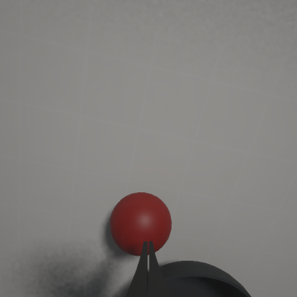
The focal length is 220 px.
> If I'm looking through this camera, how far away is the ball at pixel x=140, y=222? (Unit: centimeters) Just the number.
17.2
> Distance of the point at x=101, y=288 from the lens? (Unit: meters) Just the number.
0.256
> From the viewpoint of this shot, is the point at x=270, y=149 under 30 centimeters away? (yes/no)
yes
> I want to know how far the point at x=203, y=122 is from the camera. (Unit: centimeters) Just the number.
20.2
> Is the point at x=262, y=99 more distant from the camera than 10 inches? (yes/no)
no
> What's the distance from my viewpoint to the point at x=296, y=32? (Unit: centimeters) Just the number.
18.2
